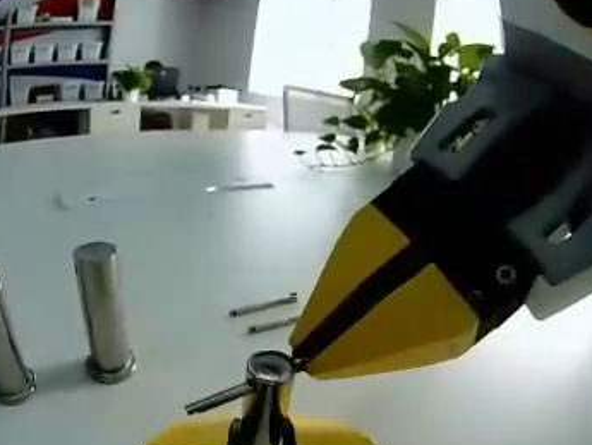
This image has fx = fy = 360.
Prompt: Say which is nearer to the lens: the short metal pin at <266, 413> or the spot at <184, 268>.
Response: The short metal pin at <266, 413> is the nearer one.

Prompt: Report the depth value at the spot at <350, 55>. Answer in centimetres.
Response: I'd estimate 310.4cm.

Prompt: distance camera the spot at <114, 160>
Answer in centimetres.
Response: Roughly 57.3cm from the viewpoint.

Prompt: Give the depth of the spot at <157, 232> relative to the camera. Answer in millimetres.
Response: Somewhere near 314mm.

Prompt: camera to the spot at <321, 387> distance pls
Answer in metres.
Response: Roughly 0.170m from the viewpoint.

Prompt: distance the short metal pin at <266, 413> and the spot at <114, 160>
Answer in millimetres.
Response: Around 591mm, point to point.

